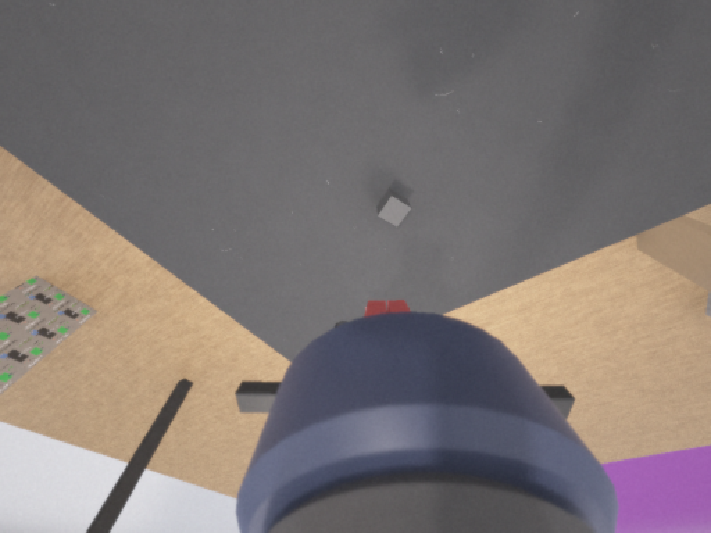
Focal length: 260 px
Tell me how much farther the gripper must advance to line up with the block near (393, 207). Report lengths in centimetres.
17.4 cm

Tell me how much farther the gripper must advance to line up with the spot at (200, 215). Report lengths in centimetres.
20.0 cm

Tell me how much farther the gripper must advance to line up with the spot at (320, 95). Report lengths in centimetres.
17.5 cm

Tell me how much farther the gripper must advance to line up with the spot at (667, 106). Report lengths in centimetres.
18.6 cm

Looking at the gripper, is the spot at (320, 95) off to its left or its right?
left

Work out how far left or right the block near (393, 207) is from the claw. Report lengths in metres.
0.020 m to the right

